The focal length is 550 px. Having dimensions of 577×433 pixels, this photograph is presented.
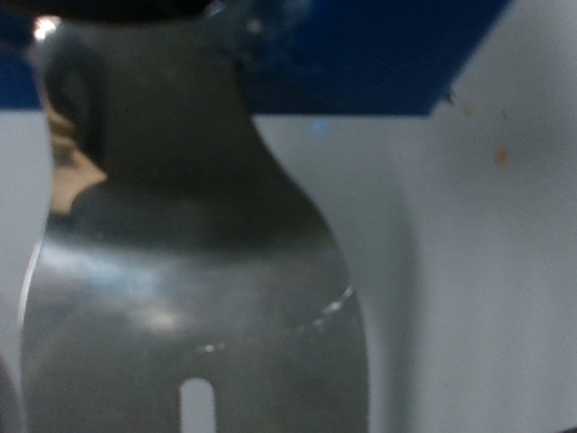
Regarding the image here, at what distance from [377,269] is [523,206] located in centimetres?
3.4

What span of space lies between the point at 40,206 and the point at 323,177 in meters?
0.061

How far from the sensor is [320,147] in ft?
0.383

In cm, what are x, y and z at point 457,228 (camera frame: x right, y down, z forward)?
(3.5, 0.3, 12.0)

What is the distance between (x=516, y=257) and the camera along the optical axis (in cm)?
12.1

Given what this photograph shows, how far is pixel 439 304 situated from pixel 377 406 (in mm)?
28

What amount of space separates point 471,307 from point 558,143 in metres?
0.040

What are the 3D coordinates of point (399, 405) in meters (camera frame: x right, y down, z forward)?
(0.024, 0.044, 0.129)

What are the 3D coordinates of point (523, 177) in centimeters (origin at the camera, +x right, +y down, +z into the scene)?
(4.8, -0.8, 11.8)

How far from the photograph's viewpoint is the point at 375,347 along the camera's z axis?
0.126m

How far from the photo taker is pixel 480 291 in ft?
0.404

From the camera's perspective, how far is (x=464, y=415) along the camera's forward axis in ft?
0.425

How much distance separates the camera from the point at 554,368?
12.7 cm

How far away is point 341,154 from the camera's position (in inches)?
4.61

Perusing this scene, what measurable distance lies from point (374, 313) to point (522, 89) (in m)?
0.057

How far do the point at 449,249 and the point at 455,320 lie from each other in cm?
1.7

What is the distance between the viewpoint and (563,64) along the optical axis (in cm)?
11.3

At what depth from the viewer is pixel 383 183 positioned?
118 millimetres
